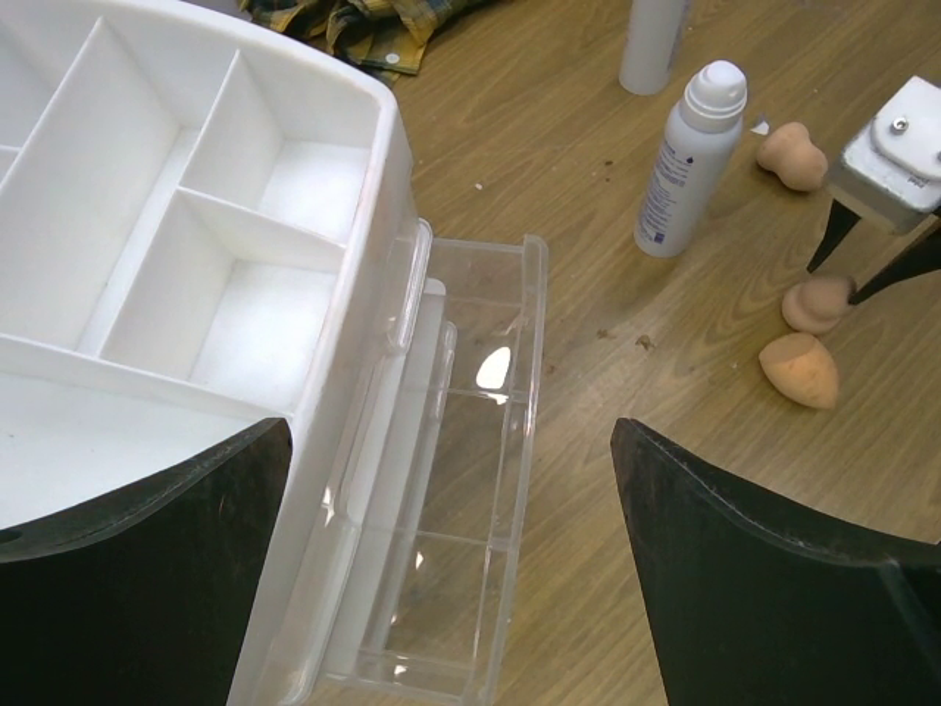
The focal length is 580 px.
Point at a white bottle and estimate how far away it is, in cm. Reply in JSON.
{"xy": [703, 124], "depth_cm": 32.2}
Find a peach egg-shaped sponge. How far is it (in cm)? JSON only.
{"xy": [799, 366], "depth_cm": 36.7}
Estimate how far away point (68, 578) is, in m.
0.069
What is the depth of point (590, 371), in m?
0.415
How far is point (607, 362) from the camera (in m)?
0.417
